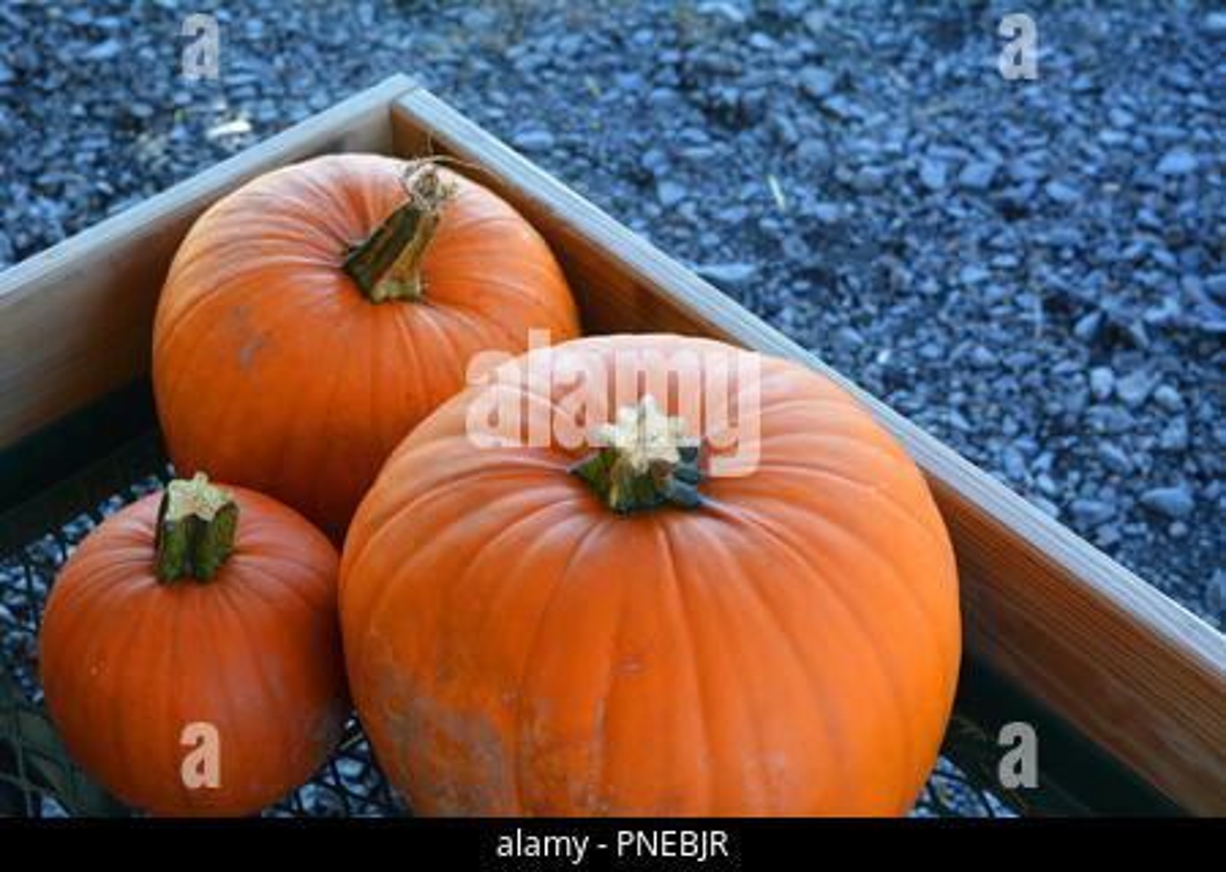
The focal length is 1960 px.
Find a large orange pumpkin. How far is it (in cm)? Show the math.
Location: (652, 592)
Edges: (341, 581), (957, 603)
Size in pixels = √((957 - 341)² + (603 - 581)²) = 616 px
Real size ≈ 31.5 cm
Depth = focal length · real size / size in pixels = 1960 · 31.5 / 616 = 100.2 cm
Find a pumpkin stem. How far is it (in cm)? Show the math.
Location: (401, 238)
Edges: (371, 301), (437, 170)
Size in pixels = √((437 - 371)² + (301 - 170)²) = 147 px
Real size ≈ 8.8 cm
Depth = focal length · real size / size in pixels = 1960 · 8.8 / 147 = 117.3 cm
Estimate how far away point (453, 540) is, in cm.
101.4
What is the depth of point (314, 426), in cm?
118.7
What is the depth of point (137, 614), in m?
1.07
